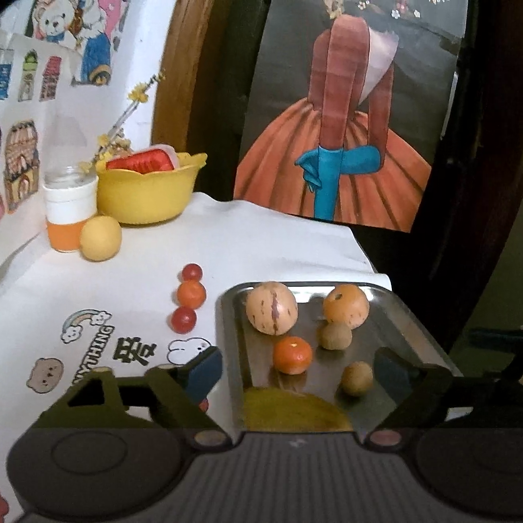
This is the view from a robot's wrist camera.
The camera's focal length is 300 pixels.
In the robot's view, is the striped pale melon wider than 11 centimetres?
No.
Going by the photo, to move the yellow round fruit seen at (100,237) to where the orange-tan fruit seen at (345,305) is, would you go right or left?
Right.
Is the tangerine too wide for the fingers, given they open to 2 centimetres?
Yes.
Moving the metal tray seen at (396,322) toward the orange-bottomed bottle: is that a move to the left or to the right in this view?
Left.
